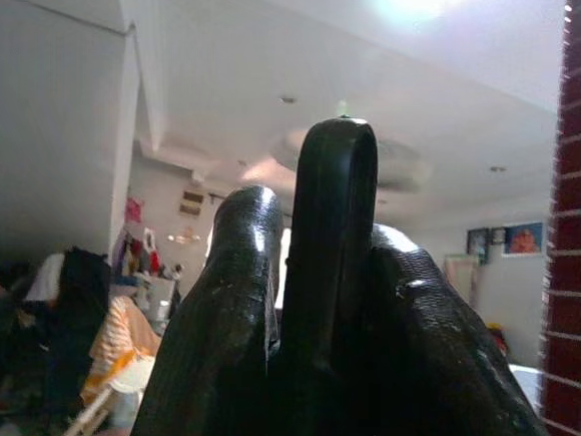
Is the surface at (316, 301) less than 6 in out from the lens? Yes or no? Yes
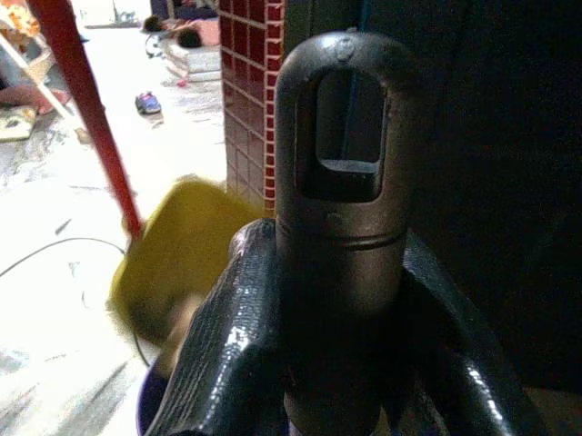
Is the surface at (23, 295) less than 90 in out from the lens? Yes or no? Yes
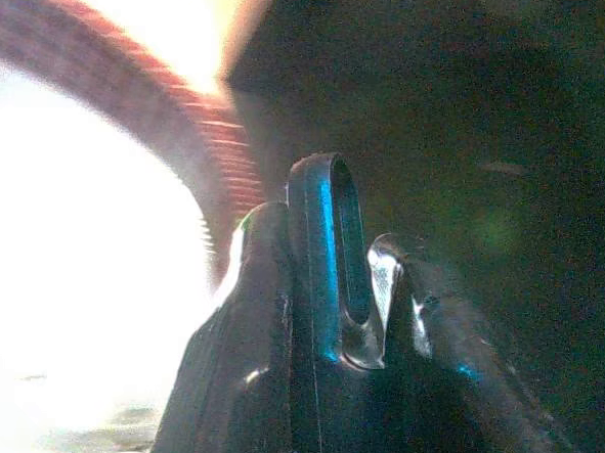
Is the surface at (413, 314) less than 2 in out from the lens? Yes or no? No
